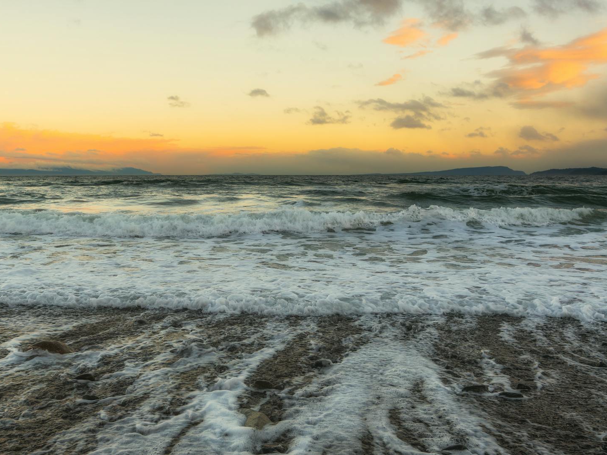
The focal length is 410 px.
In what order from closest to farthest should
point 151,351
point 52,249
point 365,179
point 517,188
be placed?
point 151,351 < point 52,249 < point 517,188 < point 365,179

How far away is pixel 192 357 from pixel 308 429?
1342mm

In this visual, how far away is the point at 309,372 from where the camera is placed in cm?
319

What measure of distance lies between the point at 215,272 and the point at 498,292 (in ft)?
13.2

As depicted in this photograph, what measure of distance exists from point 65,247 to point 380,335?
730 cm

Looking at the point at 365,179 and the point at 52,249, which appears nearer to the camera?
the point at 52,249

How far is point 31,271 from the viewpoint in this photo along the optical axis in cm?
597

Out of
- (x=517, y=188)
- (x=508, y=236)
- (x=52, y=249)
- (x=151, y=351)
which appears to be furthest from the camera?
(x=517, y=188)

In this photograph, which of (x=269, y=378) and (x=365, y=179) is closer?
(x=269, y=378)

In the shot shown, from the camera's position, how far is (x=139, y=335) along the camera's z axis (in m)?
3.81

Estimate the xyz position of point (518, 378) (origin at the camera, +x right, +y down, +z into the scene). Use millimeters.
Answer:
(1620, 1151, 3265)

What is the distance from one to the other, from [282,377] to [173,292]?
2553 mm

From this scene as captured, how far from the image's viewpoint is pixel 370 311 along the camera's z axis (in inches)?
188

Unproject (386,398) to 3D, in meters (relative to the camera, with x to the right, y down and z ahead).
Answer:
(0.56, 1.17, 2.84)

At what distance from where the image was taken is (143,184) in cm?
3168

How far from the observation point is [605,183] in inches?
1695

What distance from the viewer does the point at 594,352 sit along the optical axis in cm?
388

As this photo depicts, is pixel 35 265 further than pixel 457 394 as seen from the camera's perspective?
Yes

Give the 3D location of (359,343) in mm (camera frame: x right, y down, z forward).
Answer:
(511, 1075, 3839)

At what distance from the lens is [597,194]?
918 inches

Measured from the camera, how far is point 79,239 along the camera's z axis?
960 centimetres

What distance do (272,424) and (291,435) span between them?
16 cm

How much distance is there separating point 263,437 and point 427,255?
269 inches
